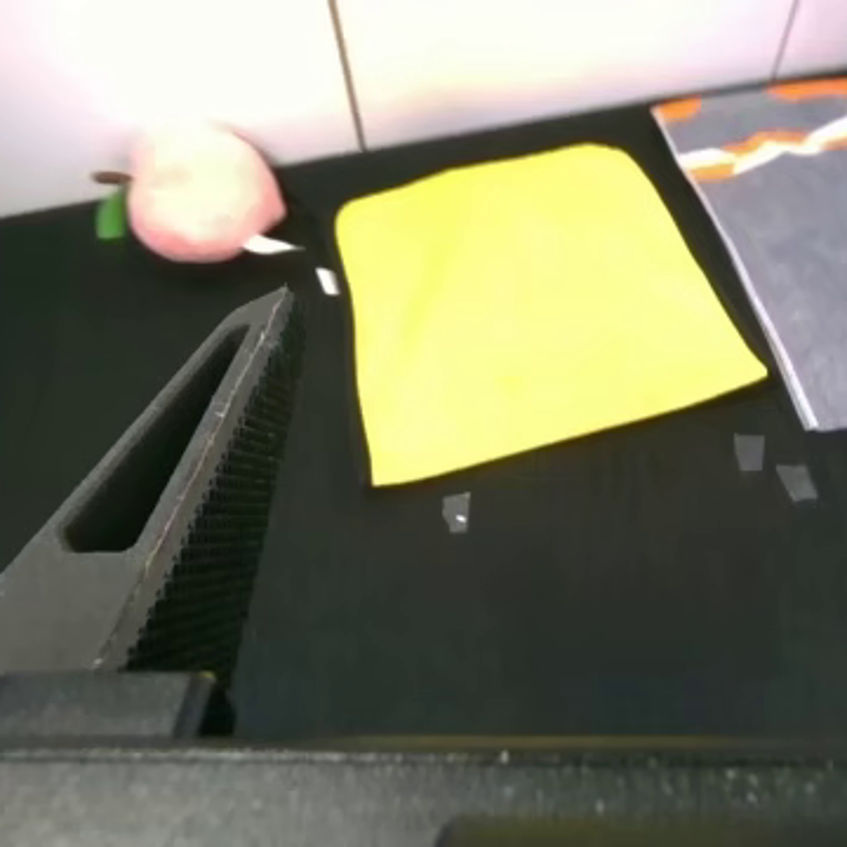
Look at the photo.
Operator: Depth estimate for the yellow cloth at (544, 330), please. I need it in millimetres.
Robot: 586 millimetres
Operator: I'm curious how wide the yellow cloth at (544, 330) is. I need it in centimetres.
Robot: 28.1 centimetres
